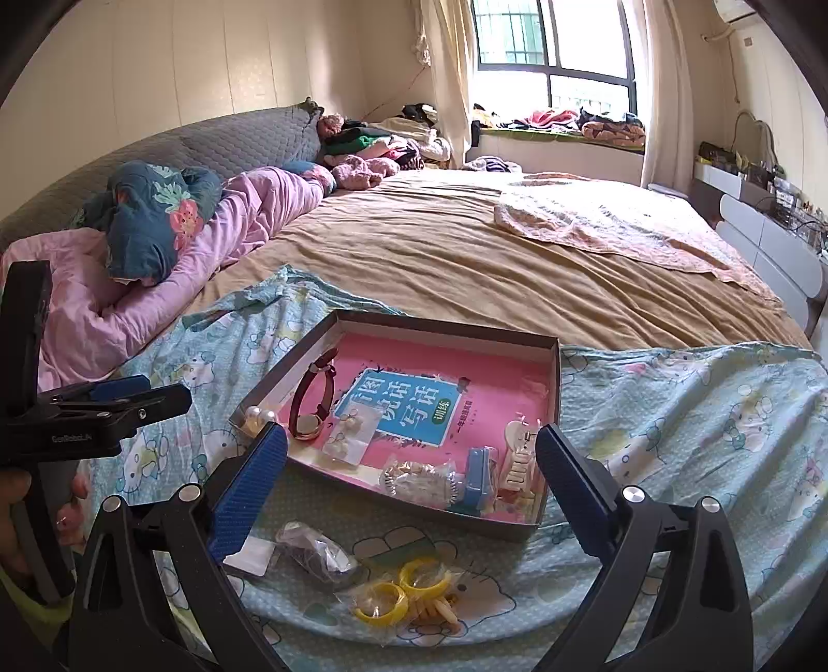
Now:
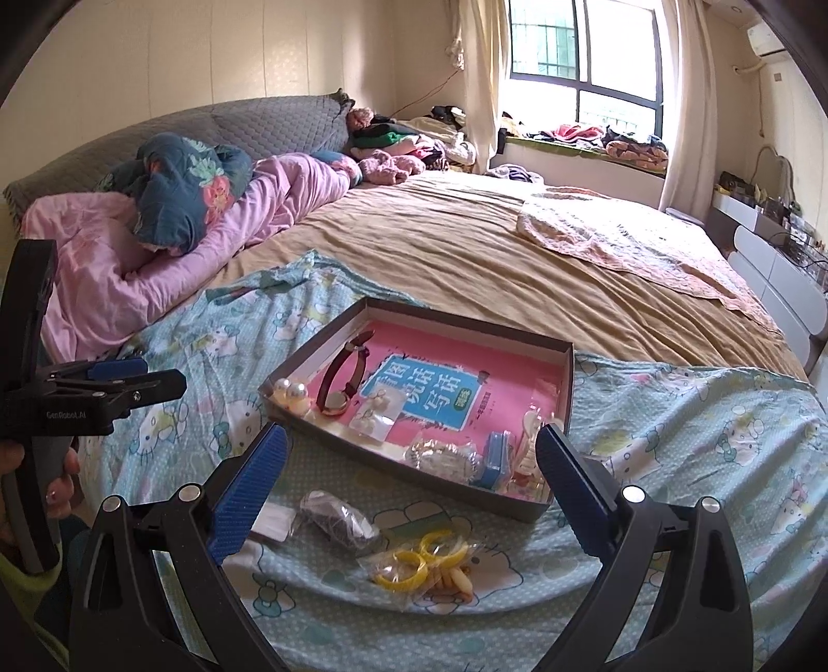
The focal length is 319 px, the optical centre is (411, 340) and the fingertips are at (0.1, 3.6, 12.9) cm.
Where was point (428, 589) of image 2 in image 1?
[412, 620]
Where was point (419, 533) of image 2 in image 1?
[399, 562]
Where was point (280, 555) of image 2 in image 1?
[262, 590]
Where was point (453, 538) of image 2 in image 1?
[434, 567]
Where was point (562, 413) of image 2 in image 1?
[550, 417]
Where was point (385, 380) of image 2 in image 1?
[359, 397]
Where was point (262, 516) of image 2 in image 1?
[241, 551]
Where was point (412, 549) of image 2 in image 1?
[392, 580]
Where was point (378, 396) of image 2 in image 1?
[350, 416]
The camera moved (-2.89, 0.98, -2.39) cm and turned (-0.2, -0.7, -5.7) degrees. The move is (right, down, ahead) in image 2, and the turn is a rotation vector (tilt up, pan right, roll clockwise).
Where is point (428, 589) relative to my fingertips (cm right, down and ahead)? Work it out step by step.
In image 1: (412, 620)
Lens distortion: too large to triangulate
Estimated depth ≈ 17.3 cm
Right of the camera ≈ 1.2 cm
Down from the camera ≈ 17.5 cm
Offset = (right, down, depth) − fingertips = (1.2, 17.5, 17.3) − (0.1, 3.6, 12.9) = (1.1, 13.9, 4.4) cm
Is that point where the fingertips would close? no
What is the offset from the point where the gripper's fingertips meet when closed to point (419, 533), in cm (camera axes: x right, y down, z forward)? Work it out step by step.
In image 1: (399, 562)
Lens distortion: too large to triangulate
Estimated depth ≈ 22.6 cm
Right of the camera ≈ 0.6 cm
Down from the camera ≈ 15.8 cm
Offset = (right, down, depth) − fingertips = (0.6, 15.8, 22.6) − (0.1, 3.6, 12.9) = (0.5, 12.2, 9.7) cm
Is that point where the fingertips would close? no
